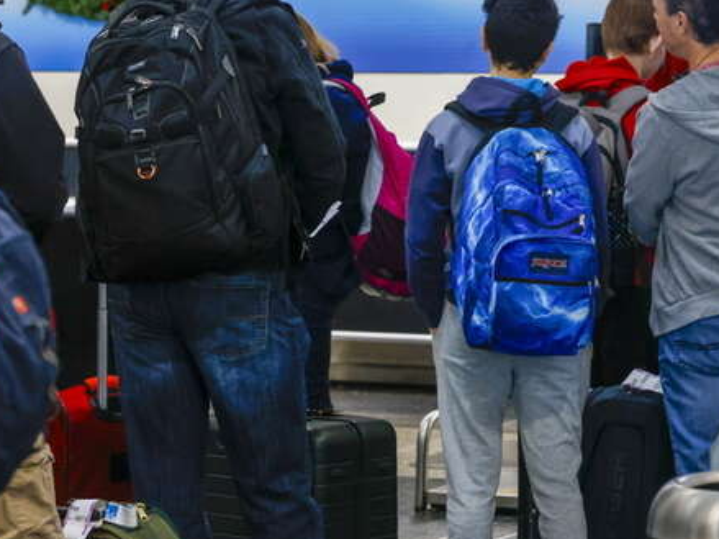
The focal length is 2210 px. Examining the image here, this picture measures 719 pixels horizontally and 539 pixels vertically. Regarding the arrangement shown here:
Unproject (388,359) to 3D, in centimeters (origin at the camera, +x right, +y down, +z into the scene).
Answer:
(15, 45, 1100)

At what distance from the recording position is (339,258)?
6.17m

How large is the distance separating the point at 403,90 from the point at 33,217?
7.29 meters

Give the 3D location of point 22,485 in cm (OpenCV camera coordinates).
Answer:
(-60, 39, 392)

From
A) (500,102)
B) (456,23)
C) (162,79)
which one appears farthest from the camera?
(456,23)

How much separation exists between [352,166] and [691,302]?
3.10 feet

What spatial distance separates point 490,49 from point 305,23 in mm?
469

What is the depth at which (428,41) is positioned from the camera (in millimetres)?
11293

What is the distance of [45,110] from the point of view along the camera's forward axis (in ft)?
13.6

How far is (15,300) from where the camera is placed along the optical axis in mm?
2735

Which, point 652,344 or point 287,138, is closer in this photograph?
point 287,138

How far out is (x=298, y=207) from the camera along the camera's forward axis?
4.59 m

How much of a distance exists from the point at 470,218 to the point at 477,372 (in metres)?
0.38

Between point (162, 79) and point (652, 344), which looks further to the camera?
point (652, 344)

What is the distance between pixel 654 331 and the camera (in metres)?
5.20

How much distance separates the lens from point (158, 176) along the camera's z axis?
438 cm

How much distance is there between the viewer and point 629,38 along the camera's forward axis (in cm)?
632

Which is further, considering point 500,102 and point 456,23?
point 456,23

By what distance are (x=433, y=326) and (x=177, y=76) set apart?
1.35 m

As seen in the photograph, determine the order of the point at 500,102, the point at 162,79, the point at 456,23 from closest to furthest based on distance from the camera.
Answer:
the point at 162,79 → the point at 500,102 → the point at 456,23

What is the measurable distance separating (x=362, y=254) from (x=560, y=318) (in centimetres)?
113

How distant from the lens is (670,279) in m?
5.18

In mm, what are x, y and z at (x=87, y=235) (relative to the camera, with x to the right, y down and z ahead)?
(-560, -71, 4544)
